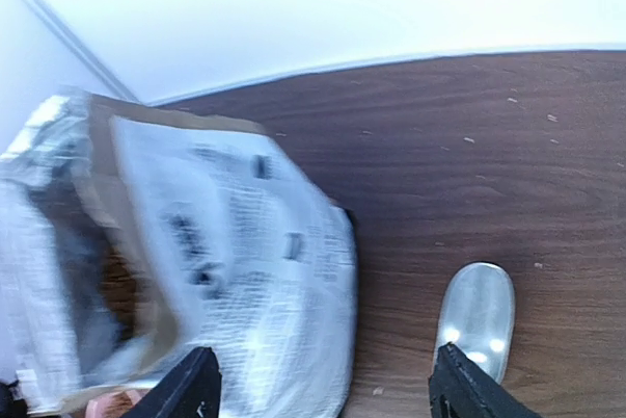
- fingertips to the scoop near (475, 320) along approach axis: 4.6 inches.
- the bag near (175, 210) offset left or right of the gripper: Left by 3.0 inches.
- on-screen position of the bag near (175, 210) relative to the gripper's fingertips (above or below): Above.
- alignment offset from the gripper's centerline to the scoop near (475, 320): Right by 4.8 inches, down by 4.5 inches.
